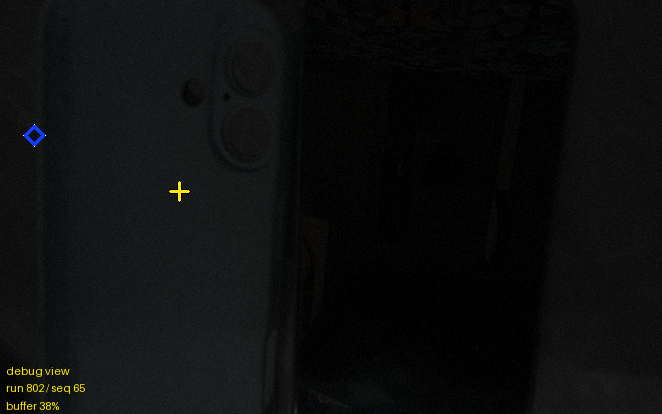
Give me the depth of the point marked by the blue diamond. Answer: The camera is separated from the point marked by the blue diamond by 14.2 cm.
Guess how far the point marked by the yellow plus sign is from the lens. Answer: The point marked by the yellow plus sign has a depth from the camera of 13.0 cm.
